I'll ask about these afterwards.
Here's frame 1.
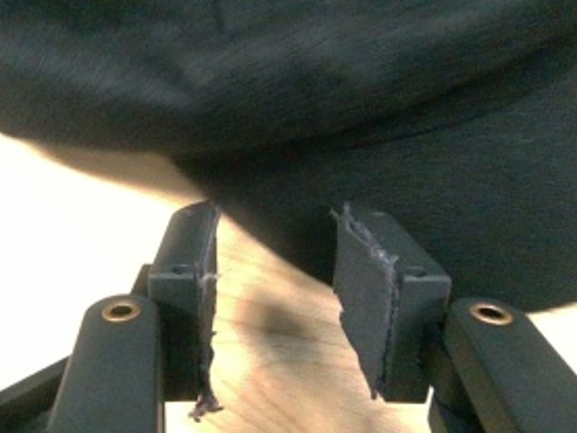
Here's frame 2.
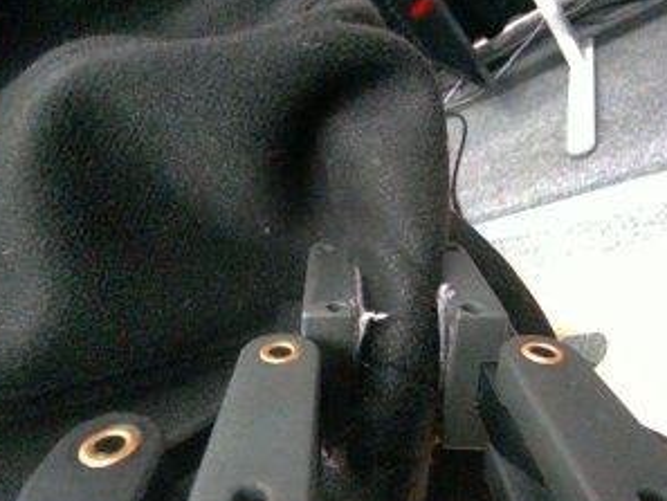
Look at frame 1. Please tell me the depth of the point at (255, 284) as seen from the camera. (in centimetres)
13.7 centimetres.
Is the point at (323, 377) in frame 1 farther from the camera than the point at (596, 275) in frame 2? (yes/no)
No.
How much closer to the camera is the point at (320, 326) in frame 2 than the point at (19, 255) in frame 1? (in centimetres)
5.4 centimetres.
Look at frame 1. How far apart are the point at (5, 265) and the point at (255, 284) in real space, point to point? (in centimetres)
7.9 centimetres.
